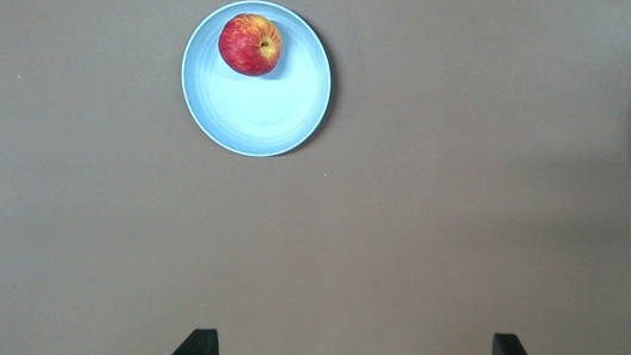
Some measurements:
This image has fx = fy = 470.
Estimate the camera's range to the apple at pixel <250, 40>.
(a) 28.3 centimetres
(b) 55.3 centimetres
b
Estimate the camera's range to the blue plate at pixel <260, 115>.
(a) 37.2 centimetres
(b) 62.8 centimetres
b
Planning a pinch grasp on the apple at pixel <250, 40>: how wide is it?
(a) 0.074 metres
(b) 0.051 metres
a
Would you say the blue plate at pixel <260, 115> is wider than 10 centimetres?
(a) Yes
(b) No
a
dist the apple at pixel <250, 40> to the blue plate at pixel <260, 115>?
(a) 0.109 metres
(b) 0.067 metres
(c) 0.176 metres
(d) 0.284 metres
a
